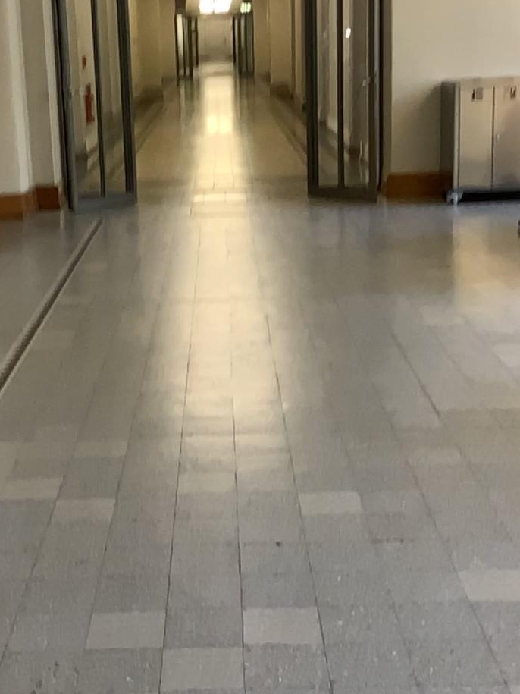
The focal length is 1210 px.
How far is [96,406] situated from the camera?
4.95m

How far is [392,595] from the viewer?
3347 mm

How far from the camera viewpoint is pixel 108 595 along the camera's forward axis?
337 centimetres

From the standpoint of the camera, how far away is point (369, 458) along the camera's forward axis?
436 cm

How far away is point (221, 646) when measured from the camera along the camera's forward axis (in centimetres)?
309
